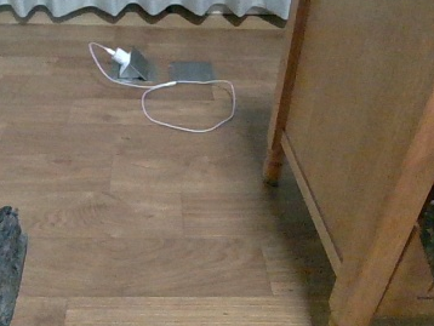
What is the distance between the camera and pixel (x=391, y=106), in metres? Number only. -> 0.470
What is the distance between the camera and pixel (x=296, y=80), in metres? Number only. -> 0.801
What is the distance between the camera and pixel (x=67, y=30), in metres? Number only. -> 1.488
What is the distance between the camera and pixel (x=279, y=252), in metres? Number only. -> 0.836
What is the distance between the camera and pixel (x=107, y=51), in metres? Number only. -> 1.335
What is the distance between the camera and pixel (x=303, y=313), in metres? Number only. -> 0.741
